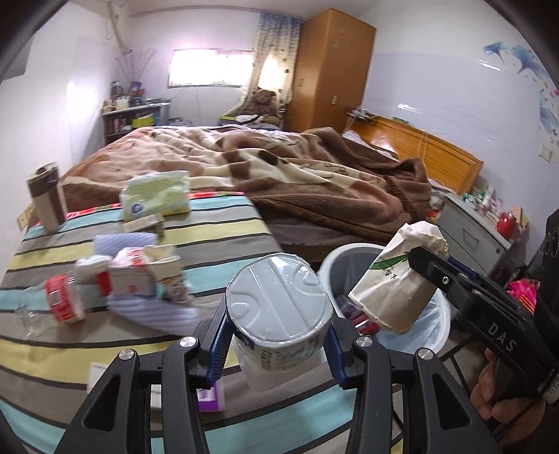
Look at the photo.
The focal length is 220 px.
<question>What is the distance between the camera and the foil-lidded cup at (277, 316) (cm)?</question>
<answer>8.3 cm</answer>
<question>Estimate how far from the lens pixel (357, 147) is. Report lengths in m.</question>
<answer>1.032 m</answer>
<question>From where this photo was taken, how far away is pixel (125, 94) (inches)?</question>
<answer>60.2 in</answer>
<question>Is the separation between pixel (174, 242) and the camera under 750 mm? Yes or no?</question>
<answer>Yes</answer>
